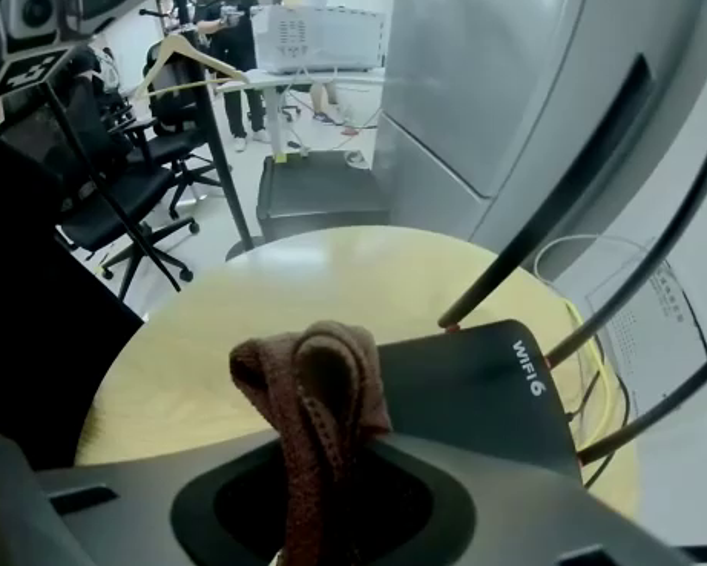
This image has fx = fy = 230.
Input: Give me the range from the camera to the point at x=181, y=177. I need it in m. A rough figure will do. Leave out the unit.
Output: 1.29
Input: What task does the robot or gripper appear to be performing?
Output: It appears to be wiping or dusting a black device with a brown cloth.
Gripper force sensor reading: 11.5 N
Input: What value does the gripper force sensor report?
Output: The gripper force sensor reports 11.5 N.
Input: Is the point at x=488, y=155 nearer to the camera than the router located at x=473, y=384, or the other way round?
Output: router located at x=473, y=384
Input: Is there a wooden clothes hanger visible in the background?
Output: Yes, there is.
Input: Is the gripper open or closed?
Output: The gripper appears to be closed on a folded brown item.
